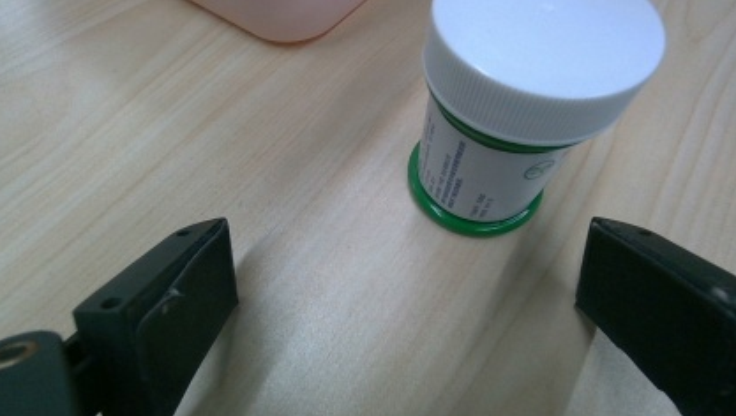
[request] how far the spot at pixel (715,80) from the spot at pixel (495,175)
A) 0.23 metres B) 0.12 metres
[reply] B
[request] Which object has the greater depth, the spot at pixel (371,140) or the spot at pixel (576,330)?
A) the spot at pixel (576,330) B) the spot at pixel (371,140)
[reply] B
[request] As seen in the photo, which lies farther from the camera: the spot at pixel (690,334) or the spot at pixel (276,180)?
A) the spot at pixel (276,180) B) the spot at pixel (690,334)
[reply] A
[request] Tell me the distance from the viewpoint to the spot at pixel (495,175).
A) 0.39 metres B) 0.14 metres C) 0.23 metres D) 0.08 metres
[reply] D
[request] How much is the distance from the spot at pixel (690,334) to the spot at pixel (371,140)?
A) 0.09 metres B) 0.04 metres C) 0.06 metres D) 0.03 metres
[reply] A
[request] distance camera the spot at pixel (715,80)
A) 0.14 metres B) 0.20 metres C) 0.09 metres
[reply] A
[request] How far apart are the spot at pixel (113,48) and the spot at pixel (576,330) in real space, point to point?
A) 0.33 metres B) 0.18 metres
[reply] B
